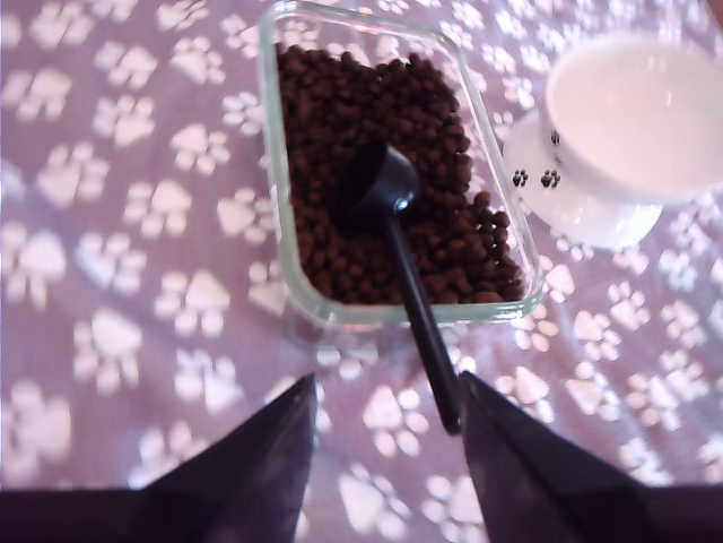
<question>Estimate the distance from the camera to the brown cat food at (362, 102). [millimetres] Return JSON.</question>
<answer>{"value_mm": 287}</answer>
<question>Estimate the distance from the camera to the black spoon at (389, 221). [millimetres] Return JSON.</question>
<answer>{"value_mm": 231}</answer>
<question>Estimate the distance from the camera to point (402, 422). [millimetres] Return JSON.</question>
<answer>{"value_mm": 241}</answer>
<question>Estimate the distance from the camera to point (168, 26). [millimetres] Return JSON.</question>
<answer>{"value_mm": 319}</answer>
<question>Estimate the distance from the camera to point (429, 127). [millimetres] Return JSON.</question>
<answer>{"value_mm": 281}</answer>
